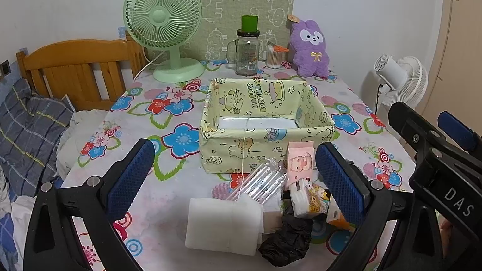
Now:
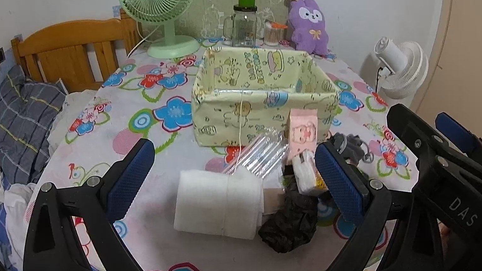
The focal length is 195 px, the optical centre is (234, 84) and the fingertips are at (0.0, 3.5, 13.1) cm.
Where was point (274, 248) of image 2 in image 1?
[272, 263]
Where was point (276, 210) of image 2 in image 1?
[274, 230]
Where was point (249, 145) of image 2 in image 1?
[251, 174]
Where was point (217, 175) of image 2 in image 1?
[222, 202]
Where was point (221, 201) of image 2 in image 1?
[226, 224]
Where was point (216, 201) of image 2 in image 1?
[222, 224]
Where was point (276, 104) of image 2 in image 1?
[276, 139]
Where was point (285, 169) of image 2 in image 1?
[284, 194]
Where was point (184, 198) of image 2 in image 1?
[194, 221]
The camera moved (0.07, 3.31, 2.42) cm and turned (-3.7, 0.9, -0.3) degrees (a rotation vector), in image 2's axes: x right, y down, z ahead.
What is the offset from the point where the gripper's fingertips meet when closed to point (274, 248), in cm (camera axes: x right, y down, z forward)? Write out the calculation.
Same point in image 1: (272, 263)
Lens distortion: too large to triangulate
Depth ≈ 14.1 cm
Right of the camera ≈ 4.0 cm
Down from the camera ≈ 16.5 cm
From the fingertips = (right, down, depth) − fingertips = (4.0, 16.5, 14.1) − (0.0, 3.5, 13.1) = (4.0, 13.0, 1.0) cm
Between the fingers? no
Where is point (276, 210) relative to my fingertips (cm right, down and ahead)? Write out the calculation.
Same point in image 1: (274, 230)
Lens distortion: too large to triangulate
Depth ≈ 18.7 cm
Right of the camera ≈ 4.8 cm
Down from the camera ≈ 14.4 cm
From the fingertips = (right, down, depth) − fingertips = (4.8, 14.4, 18.7) − (0.0, 3.5, 13.1) = (4.8, 10.9, 5.6) cm
Between the fingers? no
